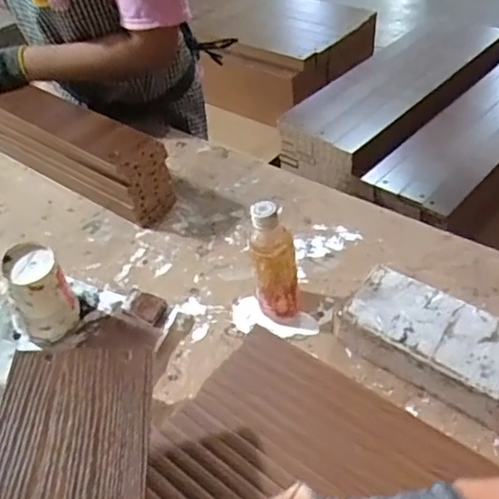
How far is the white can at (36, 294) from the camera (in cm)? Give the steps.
Opposite edges: (16, 244), (62, 337)
Real span ≈ 13.1 cm
Apparent span = √((62 - 16)² + (337 - 244)²) = 104 px
Focal length ≈ 560 px
Distance from the camera = focal length × real span / apparent span = 560 × 13.1 / 104 = 70.5 cm
